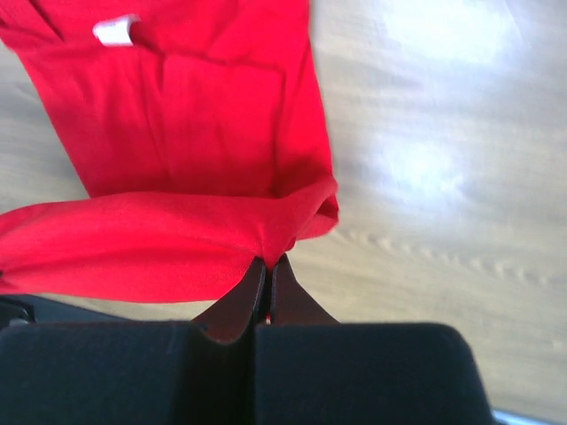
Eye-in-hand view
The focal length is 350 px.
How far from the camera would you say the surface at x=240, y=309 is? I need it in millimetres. 87 mm
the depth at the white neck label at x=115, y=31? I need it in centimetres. 25.3 cm
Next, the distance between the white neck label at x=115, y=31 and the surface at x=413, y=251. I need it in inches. 12.0 in
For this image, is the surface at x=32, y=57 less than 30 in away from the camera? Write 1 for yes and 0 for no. 1
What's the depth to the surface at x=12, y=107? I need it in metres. 0.298 m
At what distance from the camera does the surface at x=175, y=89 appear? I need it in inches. 10.8 in
